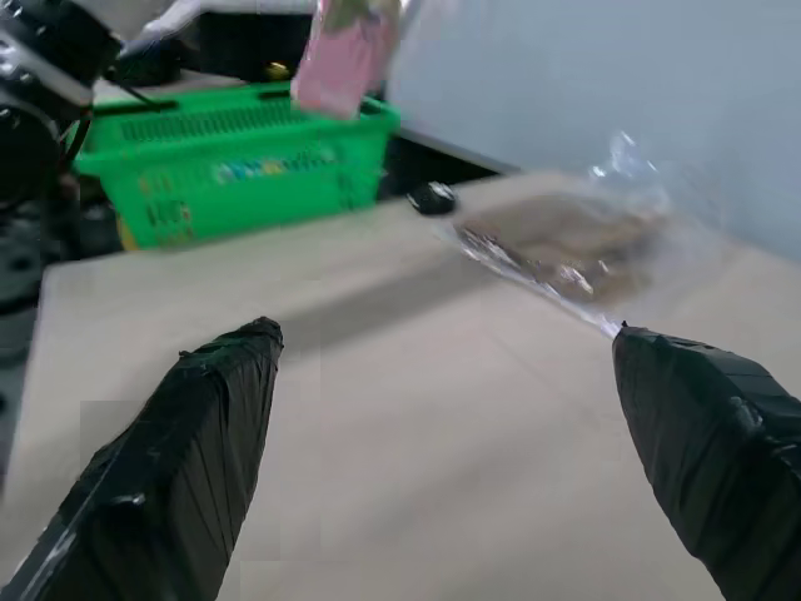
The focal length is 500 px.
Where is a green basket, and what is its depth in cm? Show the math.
Location: (193, 184)
Opposite edges: (100, 180), (385, 141)
Size in pixels = sqrt((385 - 100)^2 + (180 - 141)^2) = 288 px
True size: about 35.8 cm
Depth = focal length * true size / size in pixels = 500 * 35.8 / 288 = 62.2 cm
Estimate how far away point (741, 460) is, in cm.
6.2
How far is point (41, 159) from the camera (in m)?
0.299
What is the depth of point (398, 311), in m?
0.481
